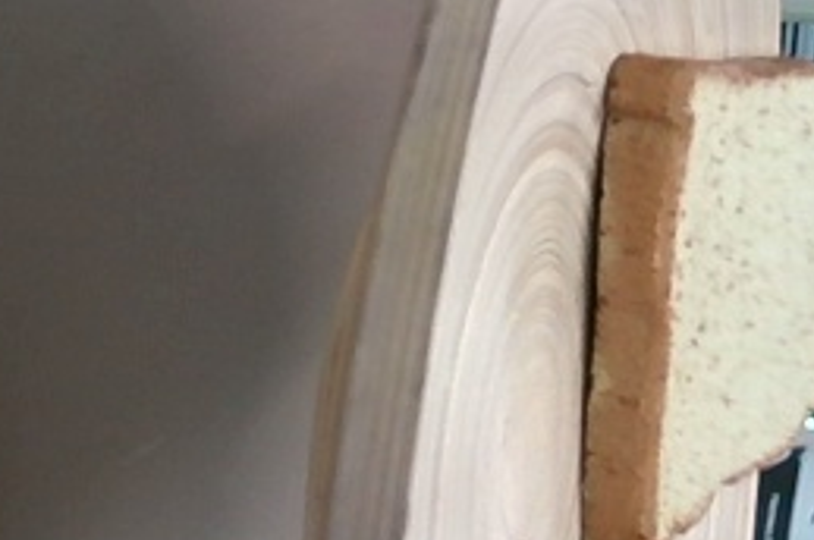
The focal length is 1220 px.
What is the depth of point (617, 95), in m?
0.225
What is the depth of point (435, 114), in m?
0.125
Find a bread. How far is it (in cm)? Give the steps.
Pixel: (737, 161)
Edges: (717, 483), (743, 60)
Size in the image = sqrt((743 - 717)**2 + (483 - 60)**2) = 424 px
Actual size ~ 9.0 cm
Distance from the camera = focal length * actual size / size in the image = 1220 * 9.0 / 424 = 25.9 cm
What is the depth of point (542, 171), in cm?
20.3
